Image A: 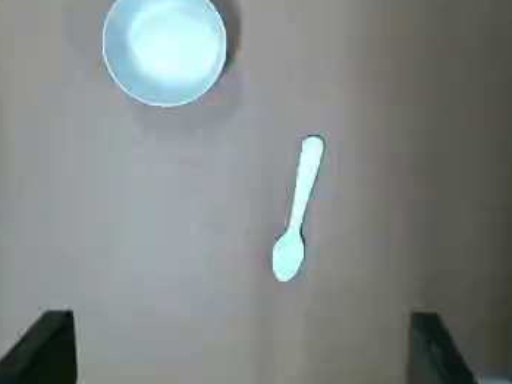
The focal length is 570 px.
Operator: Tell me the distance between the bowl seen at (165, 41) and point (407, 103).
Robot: Roughly 25.7 cm.
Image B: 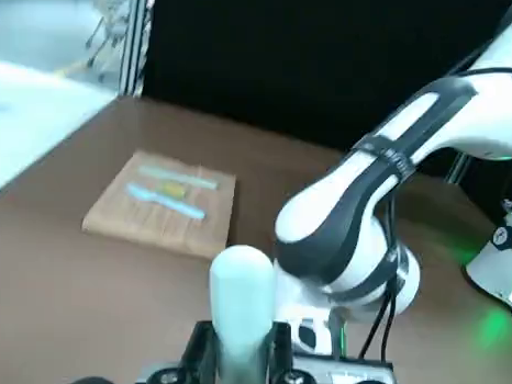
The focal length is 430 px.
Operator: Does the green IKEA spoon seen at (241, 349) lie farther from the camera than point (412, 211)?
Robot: No.
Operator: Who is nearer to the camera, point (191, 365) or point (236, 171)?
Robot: Point (191, 365).
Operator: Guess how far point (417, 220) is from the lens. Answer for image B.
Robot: Roughly 109.9 cm.
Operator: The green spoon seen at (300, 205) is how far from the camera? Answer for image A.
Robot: Roughly 61.2 cm.
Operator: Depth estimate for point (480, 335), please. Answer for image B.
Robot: Roughly 72.4 cm.
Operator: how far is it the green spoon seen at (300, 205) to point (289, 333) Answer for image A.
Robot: Roughly 14.9 cm.
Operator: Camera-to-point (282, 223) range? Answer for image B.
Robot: Roughly 42.4 cm.
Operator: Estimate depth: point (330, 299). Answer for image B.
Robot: Roughly 43.6 cm.
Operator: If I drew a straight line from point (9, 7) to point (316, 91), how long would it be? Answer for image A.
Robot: Roughly 32.8 cm.
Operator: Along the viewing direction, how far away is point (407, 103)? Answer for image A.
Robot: Roughly 58.0 cm.
